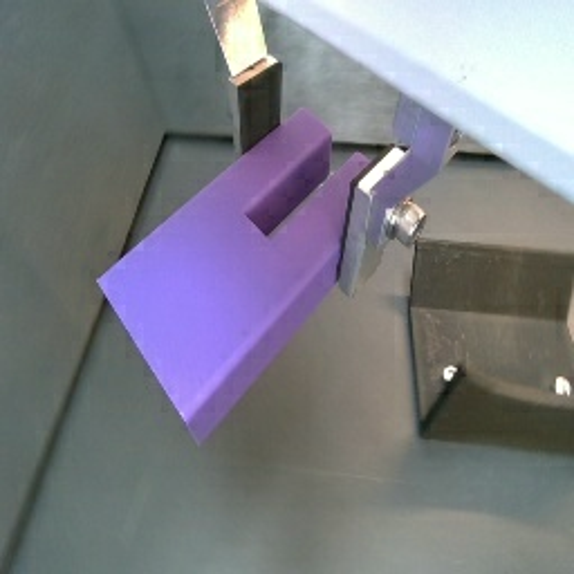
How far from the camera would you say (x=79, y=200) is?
11.37 inches

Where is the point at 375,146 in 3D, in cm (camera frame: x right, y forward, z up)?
(10.0, 36.8, 11.2)

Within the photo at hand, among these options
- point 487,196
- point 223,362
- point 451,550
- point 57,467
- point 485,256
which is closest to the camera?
point 223,362

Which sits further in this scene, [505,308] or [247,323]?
[505,308]

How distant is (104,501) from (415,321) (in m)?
0.239

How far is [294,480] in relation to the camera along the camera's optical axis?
229 millimetres

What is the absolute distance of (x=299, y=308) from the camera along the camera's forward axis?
131mm

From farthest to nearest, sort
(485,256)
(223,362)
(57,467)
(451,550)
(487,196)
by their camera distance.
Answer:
(487,196) > (485,256) > (57,467) > (451,550) > (223,362)

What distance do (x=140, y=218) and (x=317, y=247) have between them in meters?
0.255

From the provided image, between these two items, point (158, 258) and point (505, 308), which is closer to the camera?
point (158, 258)

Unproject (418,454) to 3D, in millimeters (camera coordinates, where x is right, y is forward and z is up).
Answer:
(93, 235, -83)

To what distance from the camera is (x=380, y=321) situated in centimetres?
28.1

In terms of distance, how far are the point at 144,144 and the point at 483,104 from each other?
1.153 ft

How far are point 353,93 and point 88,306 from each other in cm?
29.0

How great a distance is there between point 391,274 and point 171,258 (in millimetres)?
219

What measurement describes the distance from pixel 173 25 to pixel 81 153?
0.150 metres

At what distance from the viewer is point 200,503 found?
22.3 cm

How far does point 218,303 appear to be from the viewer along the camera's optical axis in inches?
4.77

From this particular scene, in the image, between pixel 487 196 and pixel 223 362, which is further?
pixel 487 196

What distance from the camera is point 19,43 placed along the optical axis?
0.279 meters

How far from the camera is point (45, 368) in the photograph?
244mm

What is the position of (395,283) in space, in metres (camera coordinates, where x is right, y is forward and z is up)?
(0.098, 0.297, 0.004)

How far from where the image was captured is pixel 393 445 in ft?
0.779
